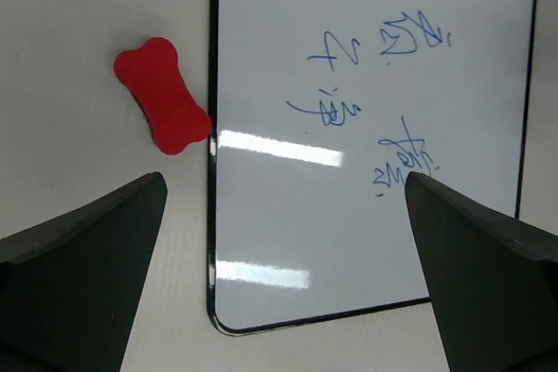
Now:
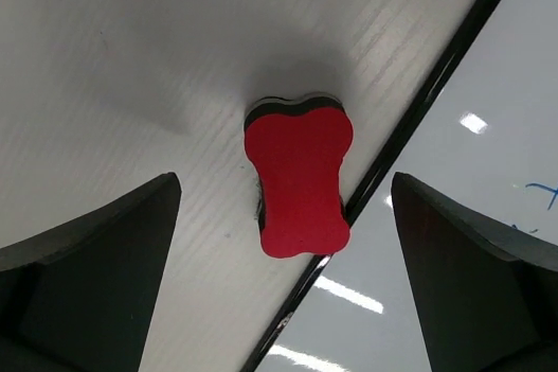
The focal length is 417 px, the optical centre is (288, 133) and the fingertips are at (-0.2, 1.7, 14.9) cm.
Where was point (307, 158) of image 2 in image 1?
[157, 73]
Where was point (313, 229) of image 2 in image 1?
[186, 123]
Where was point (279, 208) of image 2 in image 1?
[157, 115]
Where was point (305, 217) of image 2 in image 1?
[176, 116]
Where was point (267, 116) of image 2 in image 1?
[121, 55]
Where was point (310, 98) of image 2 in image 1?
[145, 42]
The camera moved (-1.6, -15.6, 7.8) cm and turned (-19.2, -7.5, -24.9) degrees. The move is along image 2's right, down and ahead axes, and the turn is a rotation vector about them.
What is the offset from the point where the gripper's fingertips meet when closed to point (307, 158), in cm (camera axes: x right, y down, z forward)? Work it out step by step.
Match in image 1: (157, 73)
Lens distortion: small
Corrected for the turn = (157, 73) rotated by (19.2, 7.5, 24.9) degrees = (273, -120)
Disparity in y = -120 - 158 = -278 px
Pixels from centre = -120 - 133 = -253 px
Depth = (focal length * move down - pixels from centre * move ahead) / disparity = (417 * (-15.6) - (-253) * 7.8) / (-278) = (-6505.2 - (-1973.4)) / (-278) = -4531.8 / (-278) = 16.3 cm
Right of the camera = (x - centre x) * depth / focal length = (307 - 288) * 16.3 / 417 = 0.7 cm
Down from the camera = (y - centre y) * depth / focal length = (158 - 133) * 16.3 / 417 = 1.0 cm
Offset = (right, down, depth) - fingertips = (0.7, 1.0, 16.3) - (-0.2, 1.7, 14.9) = (0.9, -0.7, 1.4) cm
Would the fingertips close on that exact spot? maybe
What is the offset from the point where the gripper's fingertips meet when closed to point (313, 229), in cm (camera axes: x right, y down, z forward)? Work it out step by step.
Match in image 1: (186, 123)
Lens distortion: small
Corrected for the turn = (186, 123) rotated by (19.2, 7.5, 24.9) degrees = (281, -51)
Disparity in y = -51 - 229 = -280 px
Pixels from centre = -51 - 133 = -184 px
Depth = (focal length * move down - pixels from centre * move ahead) / disparity = (417 * (-15.6) - (-184) * 7.8) / (-280) = (-6505.2 - (-1435.2)) / (-280) = -5070 / (-280) = 18.1 cm
Right of the camera = (x - centre x) * depth / focal length = (313 - 288) * 18.1 / 417 = 1.1 cm
Down from the camera = (y - centre y) * depth / focal length = (229 - 133) * 18.1 / 417 = 4.2 cm
Offset = (right, down, depth) - fingertips = (1.1, 4.2, 18.1) - (-0.2, 1.7, 14.9) = (1.3, 2.5, 3.2) cm
Would the fingertips close on that exact spot? no
